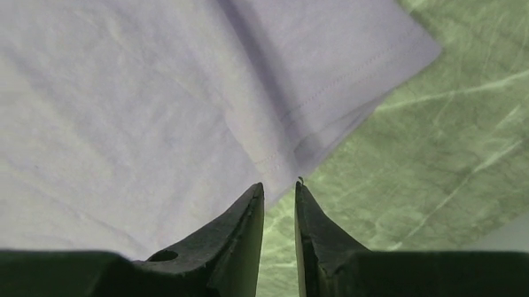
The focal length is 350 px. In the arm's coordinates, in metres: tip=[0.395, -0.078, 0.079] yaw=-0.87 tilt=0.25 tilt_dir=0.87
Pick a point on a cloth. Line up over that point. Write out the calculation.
Cloth: pixel (182, 71)
Where the gripper would land: (287, 114)
Offset right in the picture ≈ -0.057 m
Offset up in the picture ≈ 0.025 m
Picture right, in the arm's axes = (cos(yaw), sin(yaw)) = (cos(-0.87), sin(-0.87)) = (0.645, -0.764)
Picture up, in the arm's axes = (-sin(yaw), cos(yaw)) = (0.764, 0.645)
Move = offset right * picture right + offset up * picture up = -0.057 * (0.645, -0.764) + 0.025 * (0.764, 0.645) = (-0.018, 0.060) m
New position = tip + move = (0.395, -0.078) + (-0.018, 0.060) = (0.377, -0.018) m
Length of the move = sqrt((-0.018)^2 + 0.060^2) = 0.063 m
Already lined up (within 0.02 m)? 0.063 >= 0.02, so no
